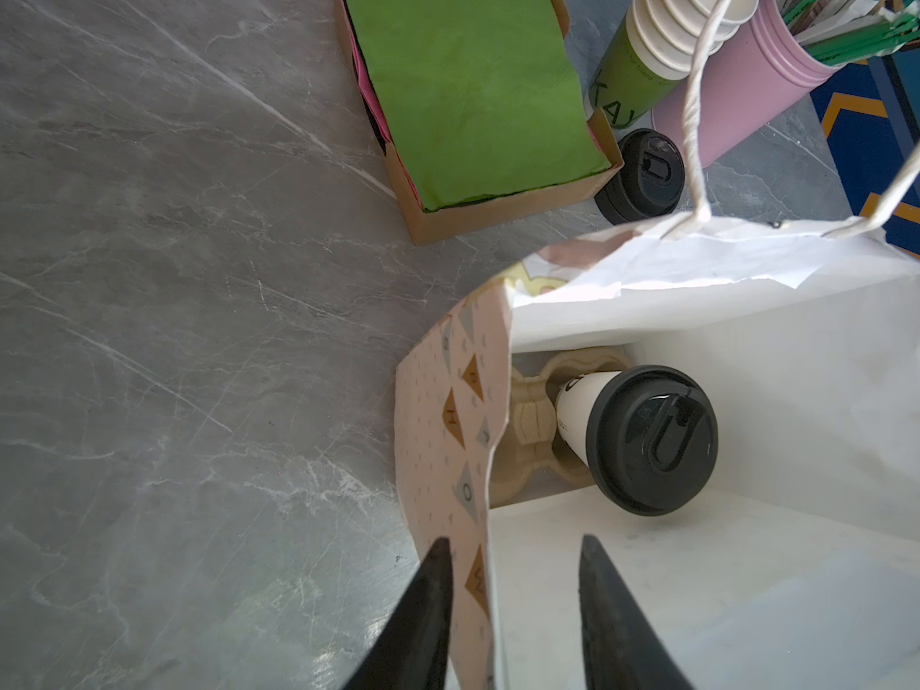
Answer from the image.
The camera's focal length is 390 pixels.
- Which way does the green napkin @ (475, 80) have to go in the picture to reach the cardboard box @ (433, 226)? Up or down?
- Down
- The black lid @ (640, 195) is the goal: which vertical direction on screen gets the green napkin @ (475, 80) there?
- Down
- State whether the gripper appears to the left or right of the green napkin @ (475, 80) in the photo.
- Right
